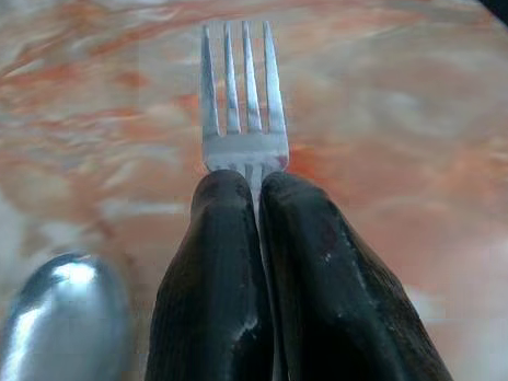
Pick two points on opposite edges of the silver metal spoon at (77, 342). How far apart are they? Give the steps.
True size ≈ 3.8 cm
Edges: (3, 334), (130, 348)
Apparent size = √((130 - 3)² + (348 - 334)²) = 128 px
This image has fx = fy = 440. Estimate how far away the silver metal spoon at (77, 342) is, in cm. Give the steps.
Distance from the camera = focal length · true size / apparent size = 440 · 3.8 / 128 = 13.1 cm
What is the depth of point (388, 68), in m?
0.28
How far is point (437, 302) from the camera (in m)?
0.15
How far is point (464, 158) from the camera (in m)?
0.20
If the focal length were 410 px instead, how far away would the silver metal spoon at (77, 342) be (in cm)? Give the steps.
Distance from the camera = focal length · true size / apparent size = 410 · 3.8 / 128 = 12.2 cm
